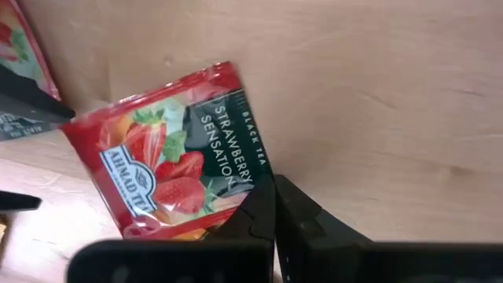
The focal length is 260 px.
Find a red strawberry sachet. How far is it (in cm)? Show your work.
Location: (168, 145)
Opposite edges: (101, 193), (257, 130)
Span in pixels = sqrt((257 - 101)^2 + (193 - 130)^2) = 168 px
True span: about 7.0 cm
Distance from the camera = focal length * true span / span in pixels = 260 * 7.0 / 168 = 10.8 cm
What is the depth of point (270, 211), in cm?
7.1
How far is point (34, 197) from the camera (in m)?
0.150
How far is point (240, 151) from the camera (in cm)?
10.1
